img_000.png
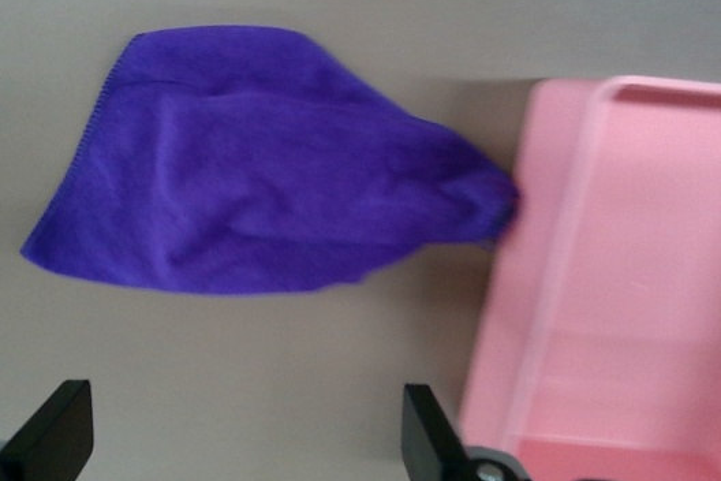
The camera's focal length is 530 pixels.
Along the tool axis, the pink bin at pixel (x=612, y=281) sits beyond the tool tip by 238 millimeters.
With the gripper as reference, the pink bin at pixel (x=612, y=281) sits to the right.
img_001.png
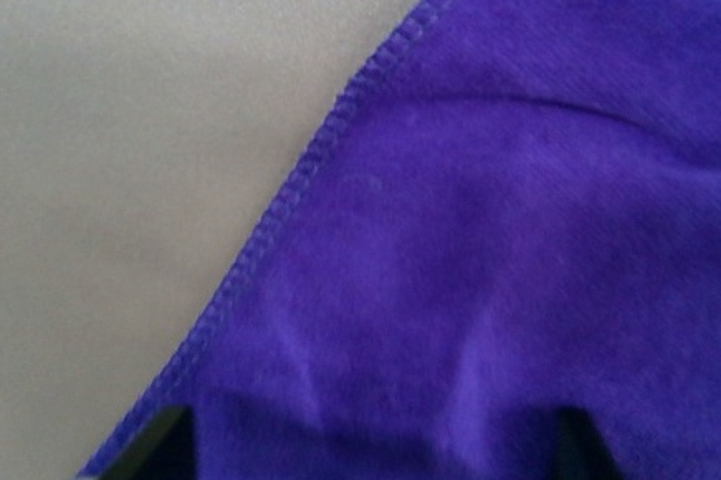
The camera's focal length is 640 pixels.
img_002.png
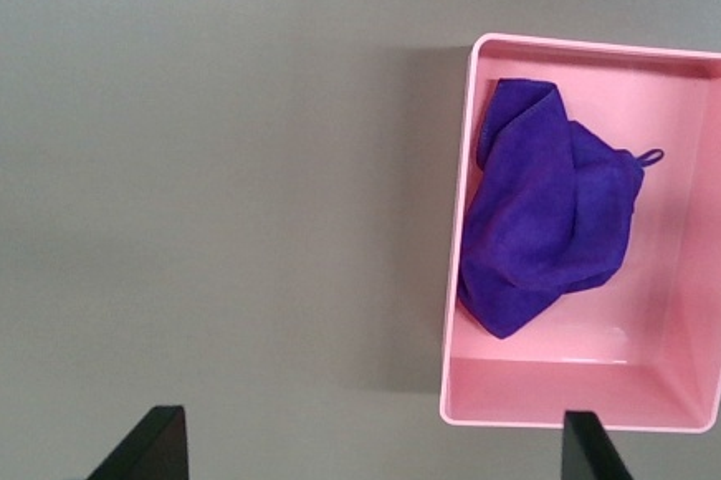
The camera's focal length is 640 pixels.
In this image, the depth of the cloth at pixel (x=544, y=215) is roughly 570 millimeters.
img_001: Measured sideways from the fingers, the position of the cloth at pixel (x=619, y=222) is 53 millimeters right.
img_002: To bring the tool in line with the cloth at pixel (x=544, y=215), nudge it right.
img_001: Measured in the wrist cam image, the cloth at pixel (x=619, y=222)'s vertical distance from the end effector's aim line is 56 millimeters up.
